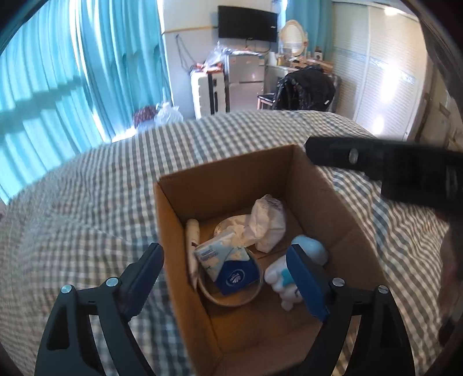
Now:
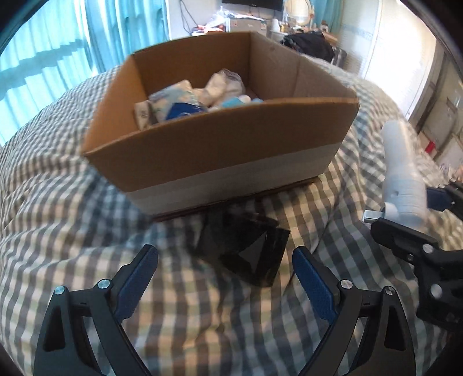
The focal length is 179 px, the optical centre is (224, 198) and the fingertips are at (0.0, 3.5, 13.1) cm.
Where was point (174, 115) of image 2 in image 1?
[226, 274]
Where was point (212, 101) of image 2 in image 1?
[257, 241]
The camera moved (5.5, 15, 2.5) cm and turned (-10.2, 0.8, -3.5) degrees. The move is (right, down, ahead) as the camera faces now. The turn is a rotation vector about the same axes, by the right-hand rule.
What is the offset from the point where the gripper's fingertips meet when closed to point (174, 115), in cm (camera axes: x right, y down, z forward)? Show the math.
Match in image 1: (226, 274)
Lens distortion: too large to triangulate
Depth by eye ~ 18.9 cm
Right of the camera ~ -6.0 cm
Down from the camera ~ -9.8 cm
From the fingertips = (right, down, depth) - fingertips = (-6.0, -9.8, 18.9) - (0.0, 3.5, 13.1) = (-6.0, -13.3, 5.8) cm
Would the fingertips close on that exact spot? no
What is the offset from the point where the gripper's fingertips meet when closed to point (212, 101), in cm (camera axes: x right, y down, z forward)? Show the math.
Match in image 1: (257, 241)
Lens distortion: too large to triangulate
Depth by eye ~ 21.5 cm
Right of the camera ~ -1.7 cm
Down from the camera ~ -13.1 cm
From the fingertips = (right, down, depth) - fingertips = (-1.7, -13.1, 21.5) - (0.0, 3.5, 13.1) = (-1.7, -16.6, 8.4) cm
Would the fingertips close on that exact spot? no
